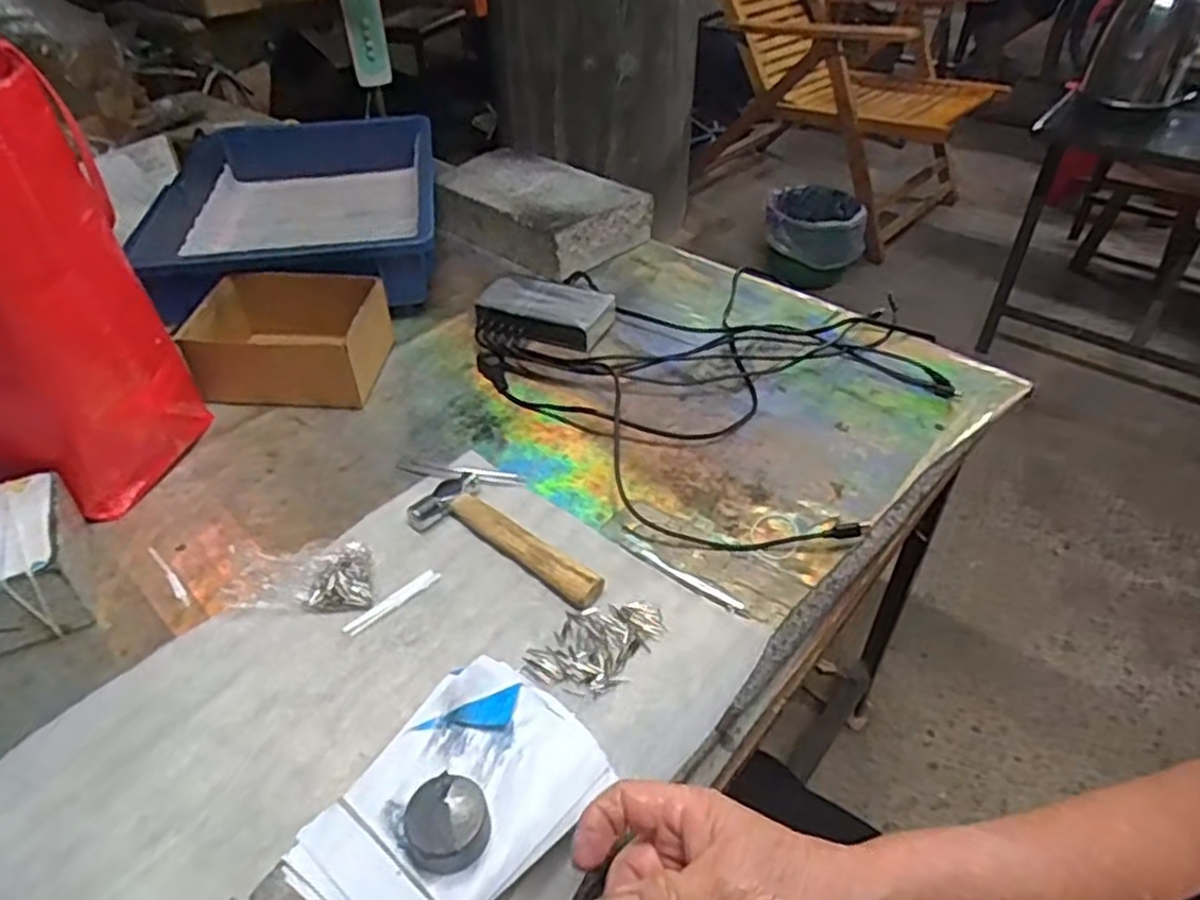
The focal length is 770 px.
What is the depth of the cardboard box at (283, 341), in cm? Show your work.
Opposite edges: (175, 334), (393, 344)
Physical size: about 20.4 cm
Apparent size = sqrt((393 - 175)^2 + (344 - 334)^2) = 218 px
Distance = focal length * physical size / apparent size = 770 * 20.4 / 218 = 72.1 cm
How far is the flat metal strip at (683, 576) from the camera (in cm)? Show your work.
Opposite edges: (621, 538), (747, 615)
Physical size: about 10.6 cm
Apparent size = sqrt((747 - 621)^2 + (615 - 538)^2) = 148 px
Distance = focal length * physical size / apparent size = 770 * 10.6 / 148 = 55.1 cm
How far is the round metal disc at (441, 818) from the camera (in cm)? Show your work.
Opposite edges: (446, 772), (446, 875)
Physical size: about 5.0 cm
Apparent size = 875 - 772 = 103 px
Distance = focal length * physical size / apparent size = 770 * 5.0 / 103 = 37.4 cm
